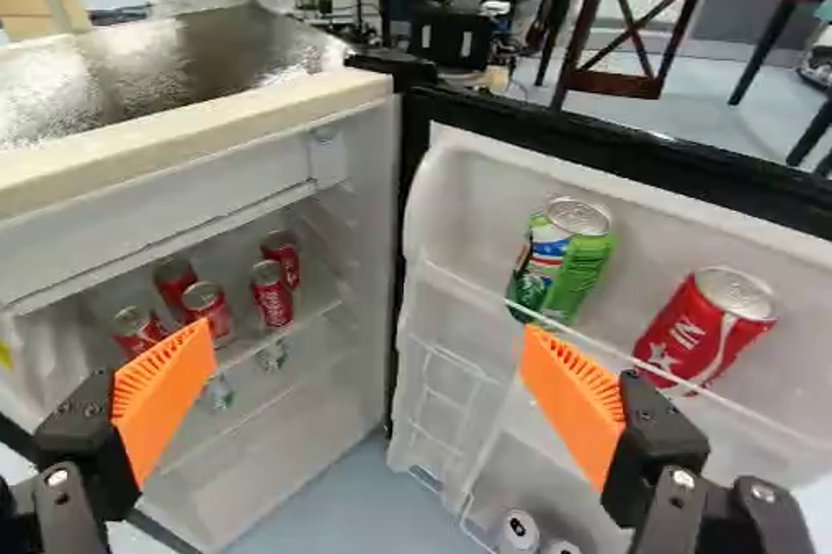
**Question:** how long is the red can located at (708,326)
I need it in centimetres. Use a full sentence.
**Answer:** The maximum extent of the red can located at (708,326) is roughly 9.0 cm.

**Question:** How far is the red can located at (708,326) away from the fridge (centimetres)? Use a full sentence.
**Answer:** The Euclidean distance from the red can located at (708,326) to the fridge measures 55.6 cm.

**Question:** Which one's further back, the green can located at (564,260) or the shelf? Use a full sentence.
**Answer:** Of the green can located at (564,260) and the shelf, the more remote from the camera is the shelf.

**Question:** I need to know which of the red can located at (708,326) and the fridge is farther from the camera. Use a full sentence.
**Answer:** Of the two, the red can located at (708,326) and the fridge, the farther is the fridge.

